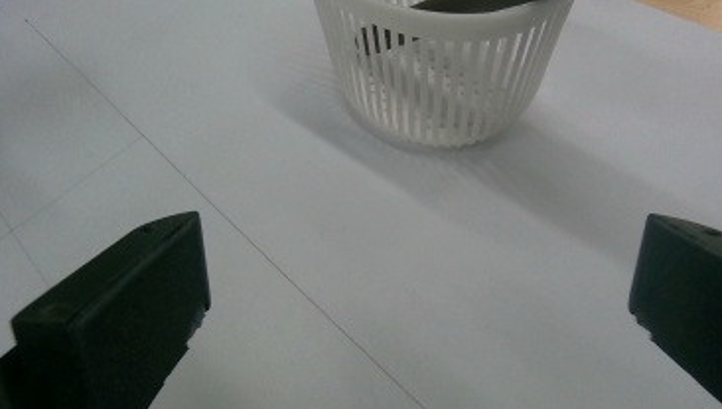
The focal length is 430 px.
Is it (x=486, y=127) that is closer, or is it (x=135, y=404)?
(x=135, y=404)

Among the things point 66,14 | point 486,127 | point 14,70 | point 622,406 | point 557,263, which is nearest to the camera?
point 622,406

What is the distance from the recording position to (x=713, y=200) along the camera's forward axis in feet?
0.698

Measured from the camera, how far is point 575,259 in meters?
0.207

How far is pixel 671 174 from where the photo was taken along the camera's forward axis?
223 millimetres

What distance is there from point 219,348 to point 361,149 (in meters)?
0.133

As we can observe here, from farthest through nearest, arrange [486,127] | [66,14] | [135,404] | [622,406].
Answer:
[66,14] > [486,127] > [622,406] > [135,404]

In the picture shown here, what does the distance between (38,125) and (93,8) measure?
0.420 ft

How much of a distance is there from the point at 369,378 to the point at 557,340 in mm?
86

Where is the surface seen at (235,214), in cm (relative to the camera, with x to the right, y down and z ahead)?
(-7.1, 0.6, 24.7)

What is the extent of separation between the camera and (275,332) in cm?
20.9

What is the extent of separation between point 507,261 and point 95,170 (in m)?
0.255

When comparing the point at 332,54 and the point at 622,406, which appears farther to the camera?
the point at 332,54

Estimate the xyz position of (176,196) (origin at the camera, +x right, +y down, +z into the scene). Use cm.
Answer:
(-10.9, -0.5, 25.8)

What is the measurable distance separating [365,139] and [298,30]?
0.119 m

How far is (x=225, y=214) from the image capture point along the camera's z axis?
0.248 metres

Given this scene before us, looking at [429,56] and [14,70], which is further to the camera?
[14,70]

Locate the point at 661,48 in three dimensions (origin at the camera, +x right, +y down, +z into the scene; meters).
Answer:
(0.195, -0.101, 0.267)

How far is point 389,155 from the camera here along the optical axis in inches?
9.98

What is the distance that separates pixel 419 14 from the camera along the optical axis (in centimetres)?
17.0

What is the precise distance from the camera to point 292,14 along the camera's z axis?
331mm

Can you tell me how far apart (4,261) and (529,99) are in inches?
12.22

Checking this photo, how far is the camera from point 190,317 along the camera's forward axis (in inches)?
3.30
